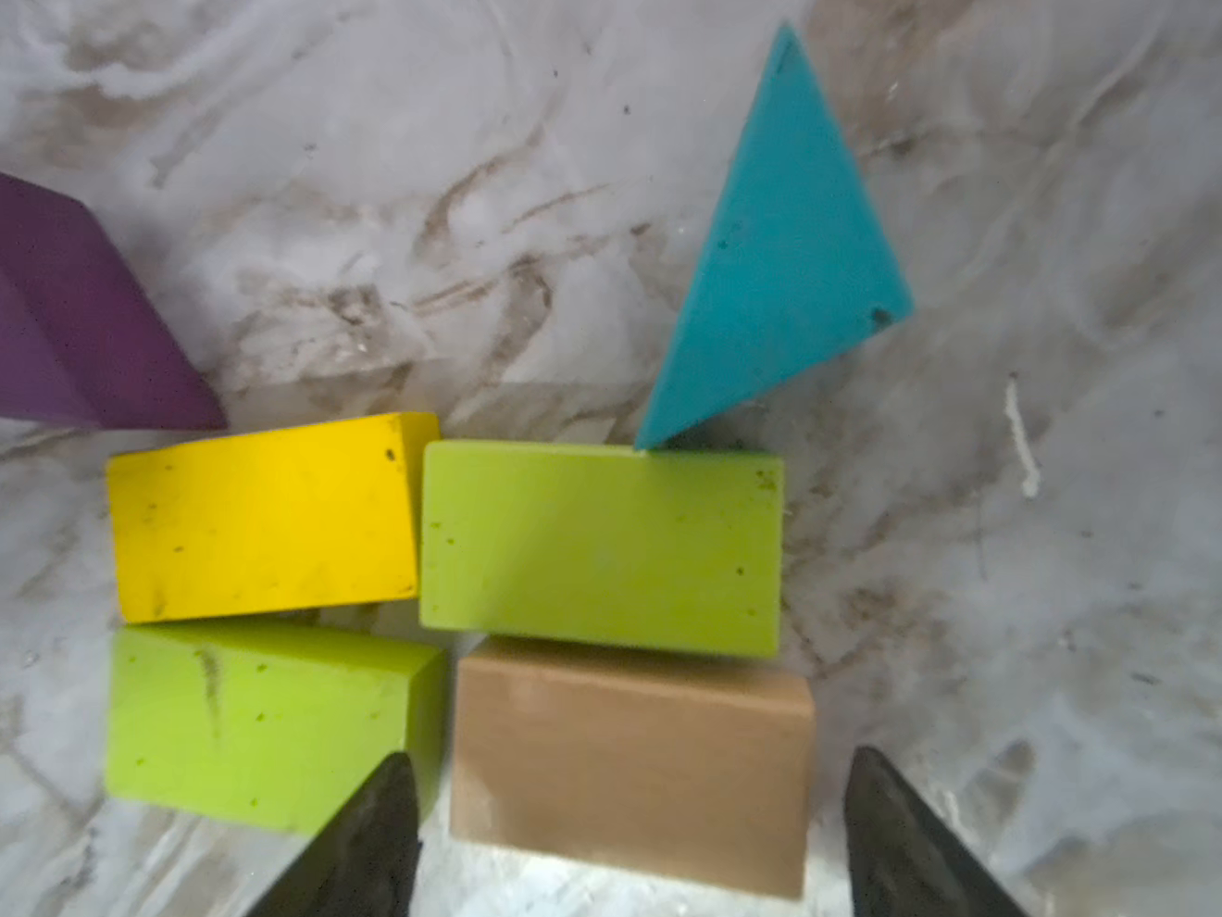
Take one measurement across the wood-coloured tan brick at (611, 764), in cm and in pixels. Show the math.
True size: about 5.6 cm
Endpoints: (452, 749), (812, 784)
Apparent size = sqrt((812 - 452)^2 + (784 - 749)^2) = 362 px
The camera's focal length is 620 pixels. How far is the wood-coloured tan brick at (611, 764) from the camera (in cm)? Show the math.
Depth = focal length * true size / apparent size = 620 * 5.6 / 362 = 9.6 cm
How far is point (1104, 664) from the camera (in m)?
0.103
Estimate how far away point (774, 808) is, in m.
0.092
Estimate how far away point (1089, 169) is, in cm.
10.3
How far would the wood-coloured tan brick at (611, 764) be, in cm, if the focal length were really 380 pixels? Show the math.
Depth = focal length * true size / apparent size = 380 * 5.6 / 362 = 5.9 cm
